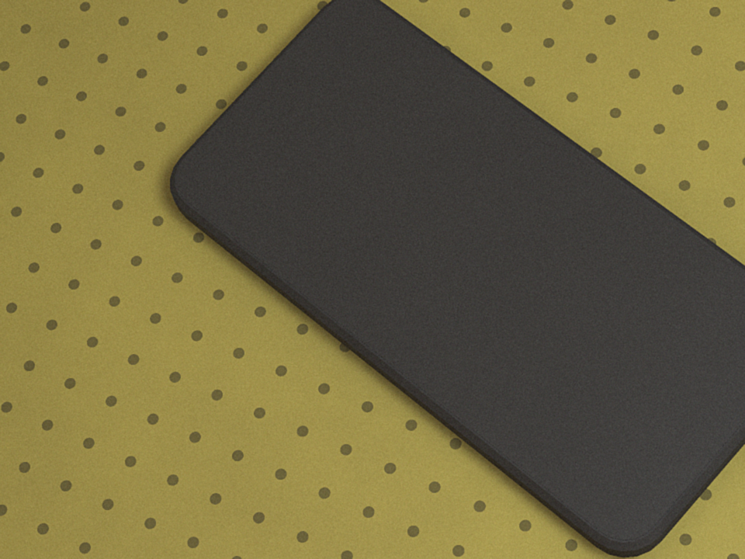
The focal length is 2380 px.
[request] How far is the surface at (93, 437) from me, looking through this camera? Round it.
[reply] It's roughly 54 cm from the lens.
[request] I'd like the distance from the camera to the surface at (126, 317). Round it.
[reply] That's 55 cm.
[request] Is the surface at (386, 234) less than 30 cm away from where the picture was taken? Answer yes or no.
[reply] No
